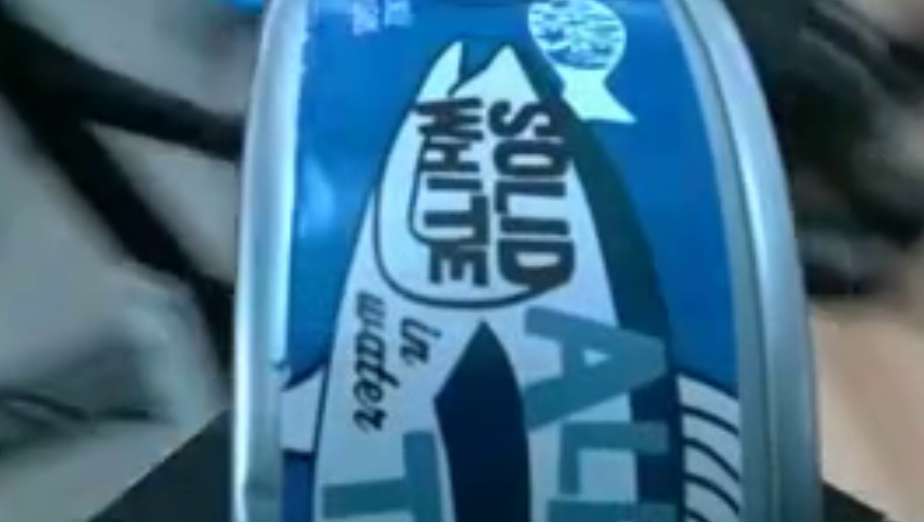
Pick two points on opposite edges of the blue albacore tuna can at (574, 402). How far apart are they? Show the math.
Physical span ≈ 3.7 cm
Opposite edges: (236, 402), (810, 402)
Span in pixels = 810 − 236 = 574 px
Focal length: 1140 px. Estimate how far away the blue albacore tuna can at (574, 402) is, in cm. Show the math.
Distance = focal length × physical span / span in pixels = 1140 × 3.7 / 574 = 7.3 cm
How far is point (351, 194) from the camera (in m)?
0.08
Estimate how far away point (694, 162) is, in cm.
7.6
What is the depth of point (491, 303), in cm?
7.3
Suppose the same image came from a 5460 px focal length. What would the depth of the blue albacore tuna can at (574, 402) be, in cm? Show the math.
Distance = focal length × physical span / span in pixels = 5460 × 3.7 / 574 = 35.2 cm
